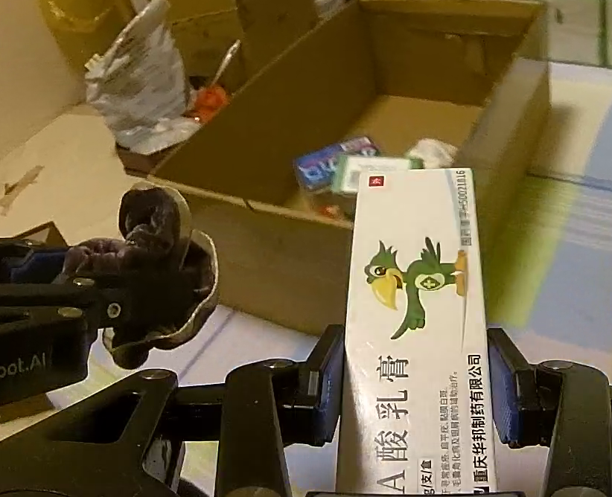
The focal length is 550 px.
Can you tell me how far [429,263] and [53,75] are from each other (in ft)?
5.880

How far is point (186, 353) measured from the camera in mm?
444

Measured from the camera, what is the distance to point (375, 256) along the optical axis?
0.491 feet

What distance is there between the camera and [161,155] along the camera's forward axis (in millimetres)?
1172

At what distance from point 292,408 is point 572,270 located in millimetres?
357

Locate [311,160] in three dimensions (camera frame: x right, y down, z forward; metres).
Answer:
(0.005, -0.082, 0.523)

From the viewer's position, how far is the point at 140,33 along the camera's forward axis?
1.178m

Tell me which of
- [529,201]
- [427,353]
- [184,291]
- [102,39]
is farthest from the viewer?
[102,39]

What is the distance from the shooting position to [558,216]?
437 millimetres

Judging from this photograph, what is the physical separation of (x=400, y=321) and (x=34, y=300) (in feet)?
0.322

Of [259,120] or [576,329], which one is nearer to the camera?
[576,329]

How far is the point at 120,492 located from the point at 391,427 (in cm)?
7.4

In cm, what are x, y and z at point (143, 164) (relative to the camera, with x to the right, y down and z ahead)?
(-36.6, -18.0, 120.2)

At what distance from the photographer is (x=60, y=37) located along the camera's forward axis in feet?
5.143

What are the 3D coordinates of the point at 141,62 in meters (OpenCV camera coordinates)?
(-0.396, -0.419, 1.218)

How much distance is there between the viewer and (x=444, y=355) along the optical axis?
0.128 meters

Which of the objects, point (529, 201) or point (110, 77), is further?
point (110, 77)

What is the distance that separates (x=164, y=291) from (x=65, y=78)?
5.687 feet

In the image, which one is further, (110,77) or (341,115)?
(110,77)

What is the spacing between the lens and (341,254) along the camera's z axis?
12.62 inches

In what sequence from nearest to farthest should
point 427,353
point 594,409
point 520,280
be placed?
point 594,409 < point 427,353 < point 520,280

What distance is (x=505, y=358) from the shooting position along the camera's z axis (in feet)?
0.366

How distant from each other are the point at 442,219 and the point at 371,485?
7.6 cm
